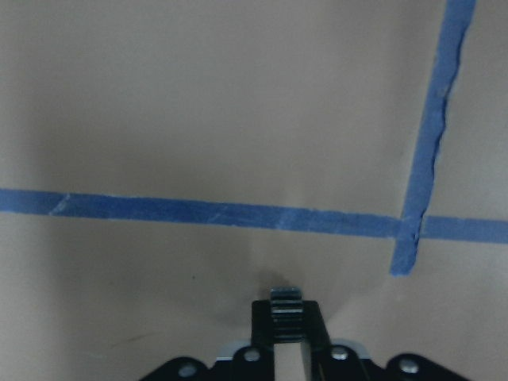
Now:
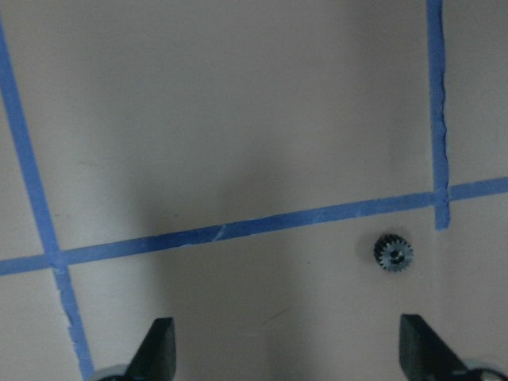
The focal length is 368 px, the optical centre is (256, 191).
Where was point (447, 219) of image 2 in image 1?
[410, 262]
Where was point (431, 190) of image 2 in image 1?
[398, 215]
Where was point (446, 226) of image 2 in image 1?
[406, 272]
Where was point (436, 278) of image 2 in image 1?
[372, 339]
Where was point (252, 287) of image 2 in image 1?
[103, 295]
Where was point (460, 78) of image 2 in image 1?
[491, 47]
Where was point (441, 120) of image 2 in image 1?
[442, 110]
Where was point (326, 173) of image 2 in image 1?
[242, 152]
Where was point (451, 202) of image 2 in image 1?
[422, 240]
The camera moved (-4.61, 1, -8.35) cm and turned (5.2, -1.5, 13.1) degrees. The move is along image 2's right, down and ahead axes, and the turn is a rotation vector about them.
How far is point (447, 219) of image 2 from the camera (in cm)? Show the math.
Same point in image 1: (410, 262)
Lens distortion: small
Without the rotation = (410, 262) rotated by (-5.2, 1.5, -13.1) degrees = (441, 259)
Parallax in y = 259 - 219 = 40 px
Pixels from centre = 259 - 191 = 68 px
Depth = (focal length * move down - pixels from centre * move ahead) / parallax = (368 * 1 - 68 * (-8.35)) / 40 = (368 - (-567.8)) / 40 = 935.8 / 40 = 23.4 cm
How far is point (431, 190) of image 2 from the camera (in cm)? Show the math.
Same point in image 1: (398, 215)
Lens distortion: small
Without the rotation = (398, 215) rotated by (-5.2, 1.5, -13.1) degrees = (416, 214)
Parallax in y = 214 - 190 = 24 px
Pixels from centre = 214 - 191 = 23 px
Depth = (focal length * move down - pixels from centre * move ahead) / parallax = (368 * 1 - 23 * (-8.35)) / 24 = (368 - (-192.05)) / 24 = 560.05 / 24 = 23.3 cm
